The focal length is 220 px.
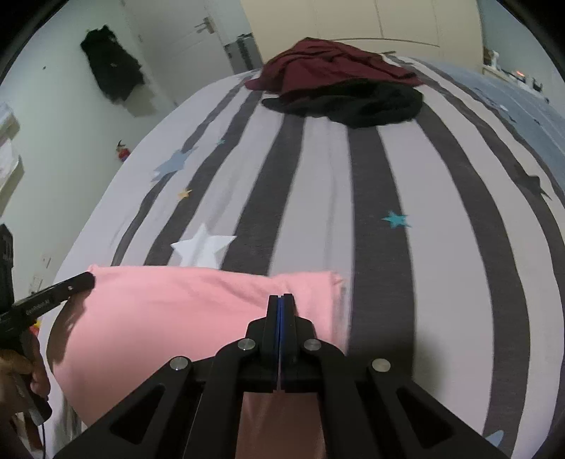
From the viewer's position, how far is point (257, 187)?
0.685 ft

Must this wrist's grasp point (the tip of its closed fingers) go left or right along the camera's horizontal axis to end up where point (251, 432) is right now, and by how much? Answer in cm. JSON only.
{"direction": "left", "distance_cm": 2.0}

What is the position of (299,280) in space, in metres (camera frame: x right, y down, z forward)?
(0.010, 0.022, 0.134)

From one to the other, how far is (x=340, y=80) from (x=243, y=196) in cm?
25.1

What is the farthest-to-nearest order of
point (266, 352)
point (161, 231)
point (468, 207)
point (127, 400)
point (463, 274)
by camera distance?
point (161, 231)
point (468, 207)
point (463, 274)
point (266, 352)
point (127, 400)

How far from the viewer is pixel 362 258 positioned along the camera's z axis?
13.9cm

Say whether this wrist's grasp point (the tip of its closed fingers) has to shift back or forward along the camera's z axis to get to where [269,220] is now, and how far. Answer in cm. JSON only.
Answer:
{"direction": "forward", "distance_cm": 5.1}

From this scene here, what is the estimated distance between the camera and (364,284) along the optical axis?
5.08 inches

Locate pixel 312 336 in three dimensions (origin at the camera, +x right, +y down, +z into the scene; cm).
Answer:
(1.2, 3.9, 8.8)

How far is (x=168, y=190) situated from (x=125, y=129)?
1909 millimetres

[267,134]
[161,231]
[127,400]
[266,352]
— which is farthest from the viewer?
[267,134]

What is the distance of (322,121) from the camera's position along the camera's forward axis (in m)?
0.257

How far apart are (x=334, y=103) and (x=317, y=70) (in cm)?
10.6

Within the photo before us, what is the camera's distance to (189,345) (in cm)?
13.0

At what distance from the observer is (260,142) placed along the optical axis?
264mm

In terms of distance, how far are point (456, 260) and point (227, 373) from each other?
0.492 feet

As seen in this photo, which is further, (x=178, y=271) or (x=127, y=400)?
(x=178, y=271)

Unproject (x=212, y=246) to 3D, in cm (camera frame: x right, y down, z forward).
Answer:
(-6.1, 0.1, 18.0)

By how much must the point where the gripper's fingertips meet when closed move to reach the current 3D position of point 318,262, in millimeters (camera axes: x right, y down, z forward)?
(22, -25, 17)

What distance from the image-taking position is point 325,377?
60 millimetres

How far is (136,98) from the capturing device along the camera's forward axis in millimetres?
1360

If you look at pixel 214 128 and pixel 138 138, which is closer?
pixel 214 128

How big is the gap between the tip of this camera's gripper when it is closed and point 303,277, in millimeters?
21

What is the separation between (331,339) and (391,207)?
11.0cm

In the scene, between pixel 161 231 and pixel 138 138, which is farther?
pixel 138 138

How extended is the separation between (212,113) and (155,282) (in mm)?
433

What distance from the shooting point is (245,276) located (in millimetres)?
147
